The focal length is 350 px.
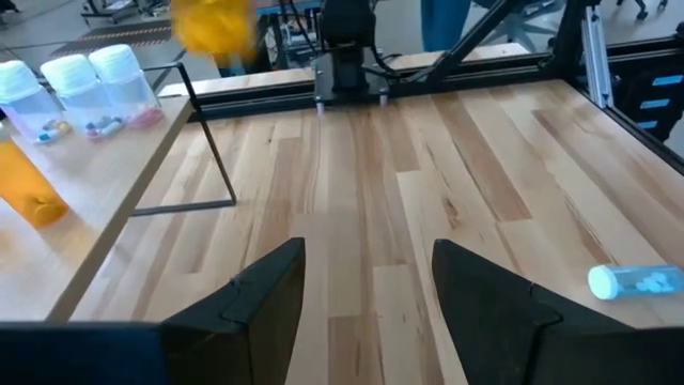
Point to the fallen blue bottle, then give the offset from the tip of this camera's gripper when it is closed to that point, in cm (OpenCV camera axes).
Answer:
(640, 280), offset (23.4, 5.1, 17.3)

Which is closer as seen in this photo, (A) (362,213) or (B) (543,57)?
(A) (362,213)

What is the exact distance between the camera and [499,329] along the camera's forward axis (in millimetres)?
72

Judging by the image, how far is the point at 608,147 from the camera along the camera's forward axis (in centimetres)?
43.3

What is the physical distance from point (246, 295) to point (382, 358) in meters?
0.24

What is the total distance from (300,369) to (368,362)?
0.177 feet

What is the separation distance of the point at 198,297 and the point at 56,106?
219 mm

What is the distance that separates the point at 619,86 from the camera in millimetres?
575

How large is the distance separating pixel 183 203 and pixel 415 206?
293 millimetres

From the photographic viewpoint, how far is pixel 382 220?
15.10 inches

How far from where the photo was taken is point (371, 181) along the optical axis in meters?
0.44

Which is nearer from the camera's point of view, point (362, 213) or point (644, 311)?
point (644, 311)

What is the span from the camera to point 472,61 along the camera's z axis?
2.026 ft

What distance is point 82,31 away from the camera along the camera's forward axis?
13.013ft

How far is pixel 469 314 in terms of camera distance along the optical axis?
0.273ft

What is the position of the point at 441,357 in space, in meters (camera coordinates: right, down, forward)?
(0.076, 0.127, 0.269)

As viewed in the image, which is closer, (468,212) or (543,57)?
(468,212)

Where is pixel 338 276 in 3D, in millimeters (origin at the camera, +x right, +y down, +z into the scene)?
(-6, 78, 336)
